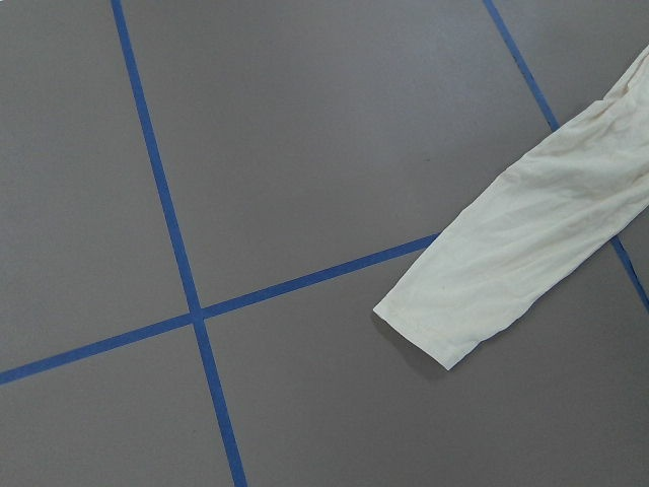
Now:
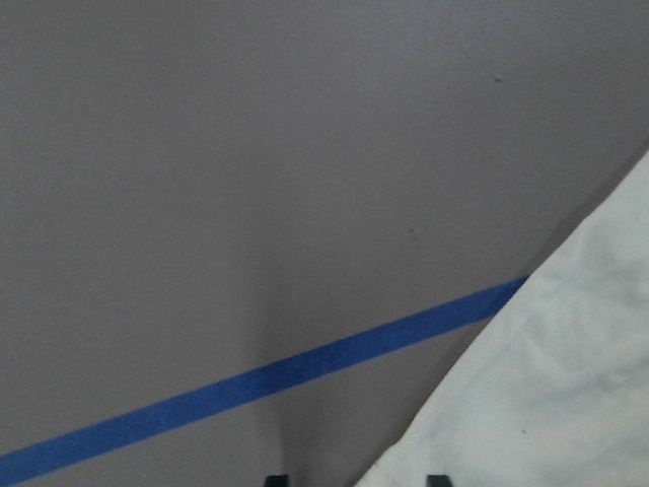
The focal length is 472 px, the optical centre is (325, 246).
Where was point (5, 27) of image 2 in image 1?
[246, 149]
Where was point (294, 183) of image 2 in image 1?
[350, 199]
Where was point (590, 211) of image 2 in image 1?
[468, 206]
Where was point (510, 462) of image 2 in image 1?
[437, 297]
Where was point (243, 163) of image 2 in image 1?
[331, 192]
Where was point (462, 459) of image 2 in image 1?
[418, 295]
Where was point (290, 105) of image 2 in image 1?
[347, 171]
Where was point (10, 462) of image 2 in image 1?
[253, 295]
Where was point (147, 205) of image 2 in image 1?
[297, 207]
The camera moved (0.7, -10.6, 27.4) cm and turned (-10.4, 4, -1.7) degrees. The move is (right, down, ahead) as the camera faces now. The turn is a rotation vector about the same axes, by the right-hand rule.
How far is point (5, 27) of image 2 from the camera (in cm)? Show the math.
Same point in image 1: (246, 149)
Lens distortion: small
Without the rotation = (246, 149) rotated by (10.4, -4, 1.7) degrees = (210, 50)
Shift in x = 210 - 5 = 205 px
Pixels from centre = 210 - 325 = -115 px
Depth = (focal length * move right - pixels from centre * move ahead) / shift = (472 * 0.7 - (-115) * 27.4) / 205 = (330.4 - (-3151)) / 205 = 3481.4 / 205 = 17.0 cm
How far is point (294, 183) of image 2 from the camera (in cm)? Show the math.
Same point in image 1: (350, 199)
Lens distortion: small
Without the rotation = (350, 199) rotated by (10.4, -4, 1.7) degrees = (320, 110)
Shift in y = 110 - 183 = -73 px
Pixels from centre = 110 - 246 = -136 px
Depth = (focal length * move down - pixels from centre * move ahead) / shift = (472 * (-10.6) - (-136) * 27.4) / (-73) = (-5003.2 - (-3726.4)) / (-73) = -1276.8 / (-73) = 17.5 cm
